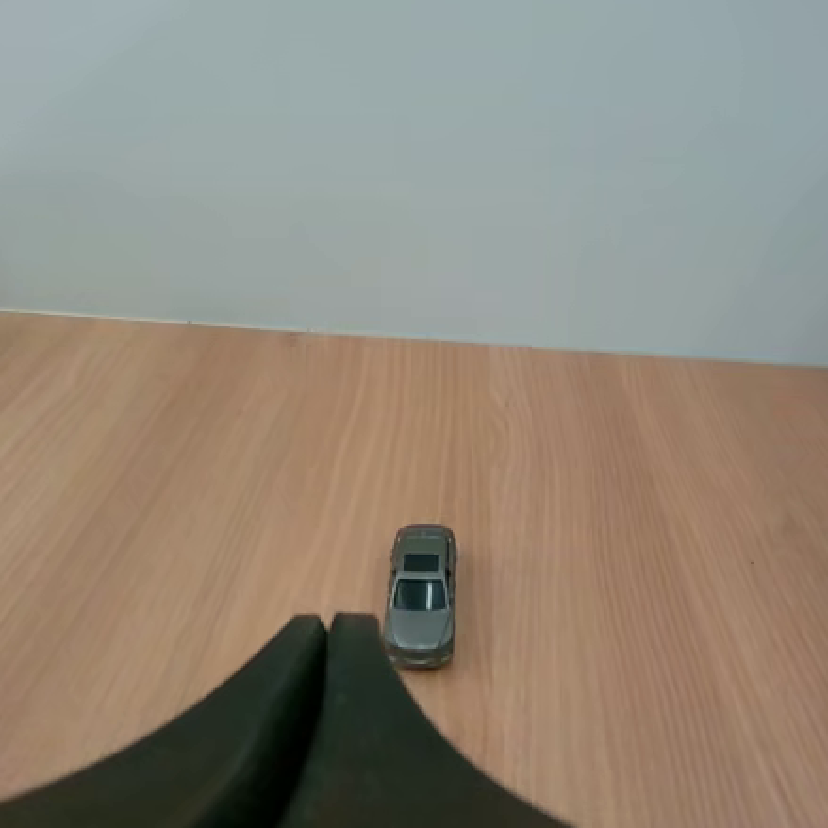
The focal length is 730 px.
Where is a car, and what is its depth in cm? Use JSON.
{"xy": [417, 634], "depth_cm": 26.6}
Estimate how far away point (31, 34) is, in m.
0.40
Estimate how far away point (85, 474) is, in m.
0.36
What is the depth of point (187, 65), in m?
0.40
